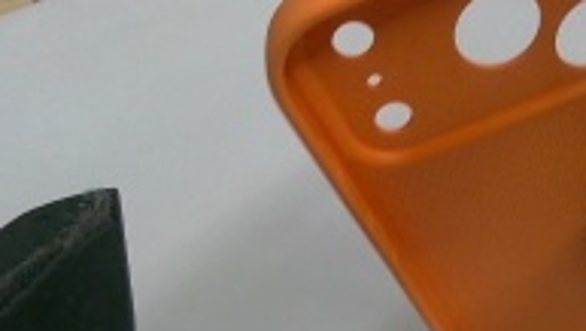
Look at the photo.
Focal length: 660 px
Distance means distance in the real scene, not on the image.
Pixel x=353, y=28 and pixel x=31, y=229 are 31.9cm apart.
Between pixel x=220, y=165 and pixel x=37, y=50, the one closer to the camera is pixel x=220, y=165.
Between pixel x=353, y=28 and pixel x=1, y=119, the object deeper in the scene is pixel x=353, y=28.
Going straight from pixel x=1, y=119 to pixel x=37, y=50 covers 5.2cm.
